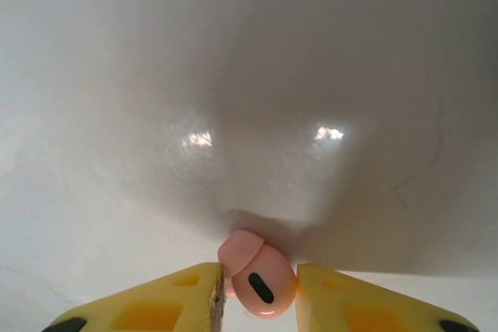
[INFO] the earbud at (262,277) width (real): 0.014 meters
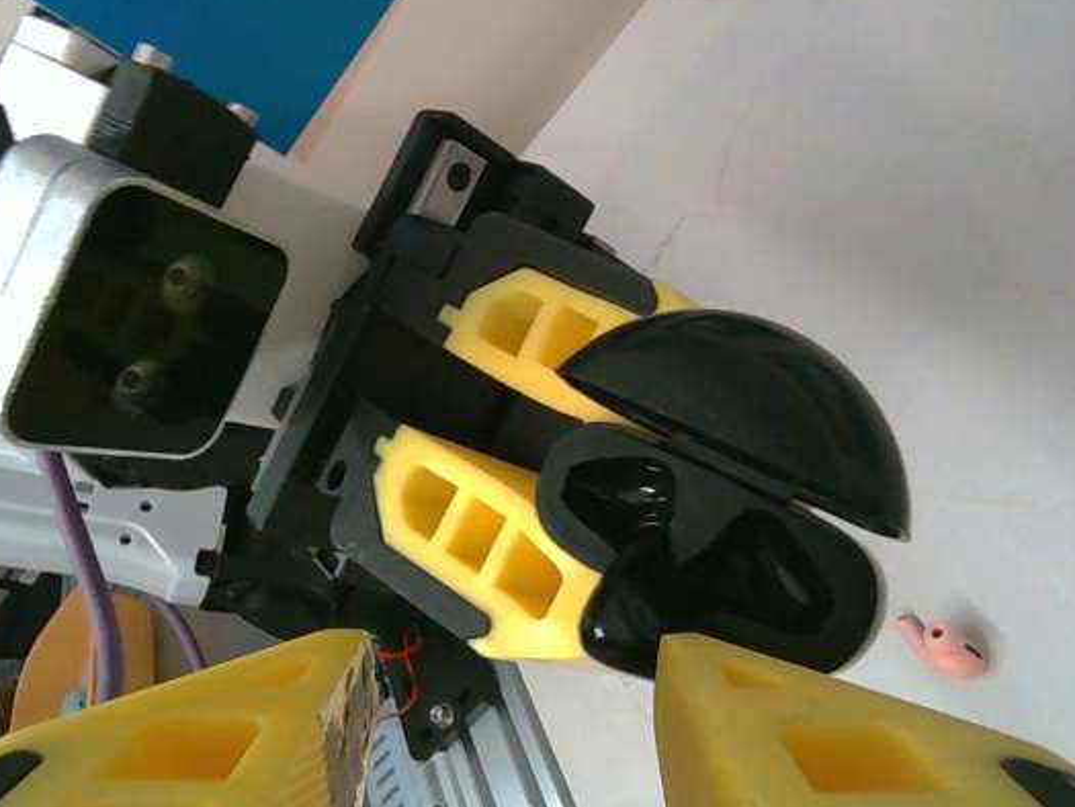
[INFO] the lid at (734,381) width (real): 0.020 meters
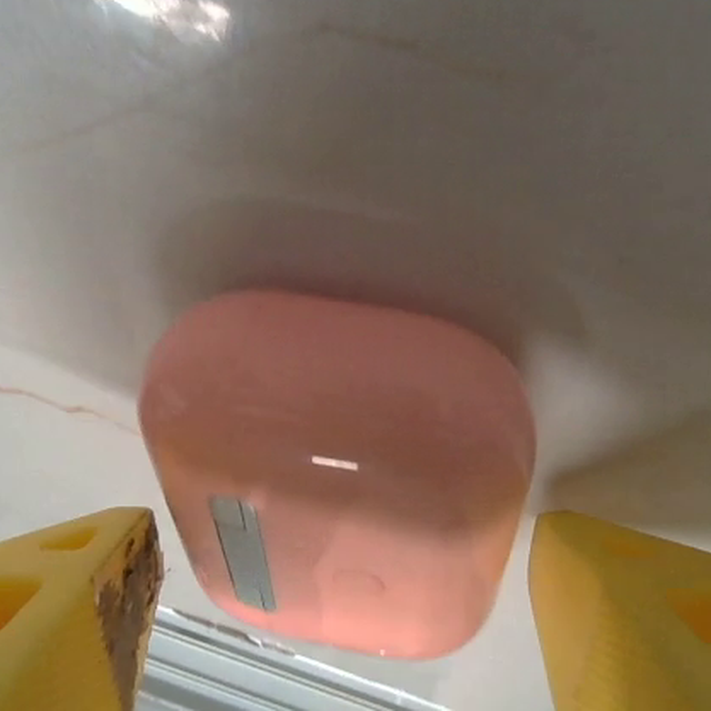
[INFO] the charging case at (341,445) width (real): 0.041 meters
